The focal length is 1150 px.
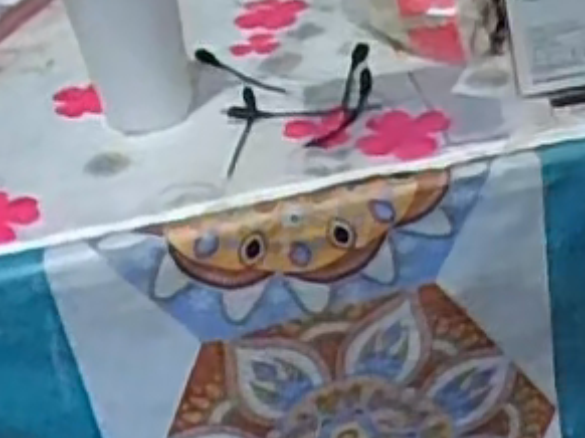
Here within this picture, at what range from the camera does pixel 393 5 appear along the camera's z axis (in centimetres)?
86.7

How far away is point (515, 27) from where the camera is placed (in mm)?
767

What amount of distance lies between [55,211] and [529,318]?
33.7cm

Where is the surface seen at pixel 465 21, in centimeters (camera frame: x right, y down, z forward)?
(12.9, -14.8, 84.5)

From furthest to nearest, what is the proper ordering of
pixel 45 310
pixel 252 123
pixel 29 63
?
pixel 29 63 → pixel 252 123 → pixel 45 310

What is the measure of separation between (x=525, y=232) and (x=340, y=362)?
158 millimetres

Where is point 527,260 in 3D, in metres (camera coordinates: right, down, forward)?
(0.164, 0.029, 0.792)

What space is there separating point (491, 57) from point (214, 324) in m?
0.286

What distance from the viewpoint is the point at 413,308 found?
79.6 centimetres

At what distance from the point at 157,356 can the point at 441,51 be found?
30.6 centimetres

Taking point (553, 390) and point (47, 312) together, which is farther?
point (553, 390)

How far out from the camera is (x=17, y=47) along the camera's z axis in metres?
0.974

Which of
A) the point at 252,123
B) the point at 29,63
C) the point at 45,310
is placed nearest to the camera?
the point at 45,310

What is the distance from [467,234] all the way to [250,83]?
212mm

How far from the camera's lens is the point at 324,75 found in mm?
867

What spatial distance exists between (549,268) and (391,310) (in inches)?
4.61

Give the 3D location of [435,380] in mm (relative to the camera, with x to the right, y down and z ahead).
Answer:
(104, 118, 833)

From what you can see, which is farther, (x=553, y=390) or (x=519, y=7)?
(x=553, y=390)

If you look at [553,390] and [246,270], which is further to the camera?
[553,390]

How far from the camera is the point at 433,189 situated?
0.745 metres

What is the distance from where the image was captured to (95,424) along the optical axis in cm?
79.0

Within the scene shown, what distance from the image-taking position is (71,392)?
0.775 metres

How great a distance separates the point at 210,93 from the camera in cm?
86.7
